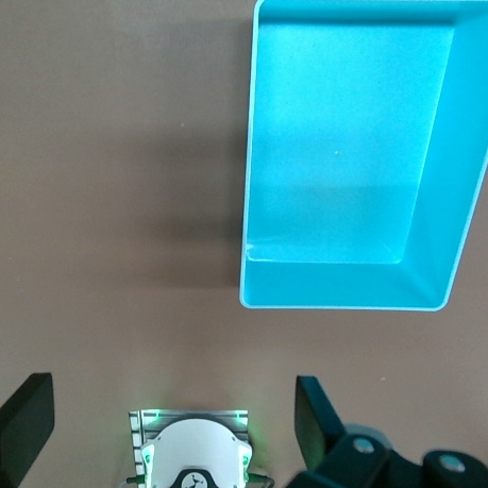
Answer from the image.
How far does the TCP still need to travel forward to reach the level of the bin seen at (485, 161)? 25.1 cm
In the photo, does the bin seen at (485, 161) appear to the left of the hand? no
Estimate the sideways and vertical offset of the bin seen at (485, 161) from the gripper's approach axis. right 29.0 cm; up 10.6 cm
